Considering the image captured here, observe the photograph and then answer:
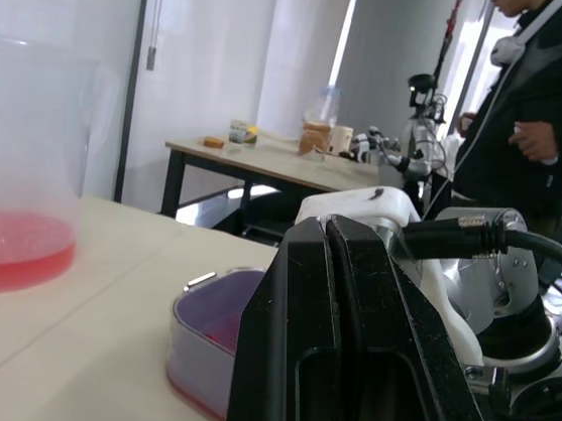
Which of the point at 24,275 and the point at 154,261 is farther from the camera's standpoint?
the point at 154,261

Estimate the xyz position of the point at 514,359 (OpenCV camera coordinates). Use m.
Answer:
(0.154, 0.098, 0.260)

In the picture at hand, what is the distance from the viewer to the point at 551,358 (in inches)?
10.18

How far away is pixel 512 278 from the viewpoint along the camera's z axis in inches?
9.22

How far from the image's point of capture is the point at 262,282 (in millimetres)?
71

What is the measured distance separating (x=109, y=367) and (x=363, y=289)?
1.190 ft

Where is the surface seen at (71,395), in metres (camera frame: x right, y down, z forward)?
(-0.169, 0.149, 0.323)

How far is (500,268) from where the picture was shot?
0.754 ft

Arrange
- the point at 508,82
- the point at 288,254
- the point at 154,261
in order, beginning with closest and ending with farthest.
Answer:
the point at 288,254 < the point at 154,261 < the point at 508,82

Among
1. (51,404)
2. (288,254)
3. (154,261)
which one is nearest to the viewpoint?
(288,254)

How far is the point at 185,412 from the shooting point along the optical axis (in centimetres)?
32.7

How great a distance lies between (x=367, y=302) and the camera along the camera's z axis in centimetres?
6.2

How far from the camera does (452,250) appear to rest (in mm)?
119

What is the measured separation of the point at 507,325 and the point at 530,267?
4.5 centimetres

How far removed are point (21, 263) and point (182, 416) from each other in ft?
0.851

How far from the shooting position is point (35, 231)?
0.443 m

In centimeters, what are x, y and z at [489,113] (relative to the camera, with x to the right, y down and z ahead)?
(54.5, -25.4, 101.2)

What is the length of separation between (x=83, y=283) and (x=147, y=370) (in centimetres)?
17.4

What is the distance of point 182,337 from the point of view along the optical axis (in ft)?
1.045

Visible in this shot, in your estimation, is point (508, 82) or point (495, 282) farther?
point (508, 82)

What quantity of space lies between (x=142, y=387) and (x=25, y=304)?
0.583 ft

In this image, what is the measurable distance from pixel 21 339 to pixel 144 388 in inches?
5.14

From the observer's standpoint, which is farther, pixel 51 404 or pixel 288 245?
pixel 51 404
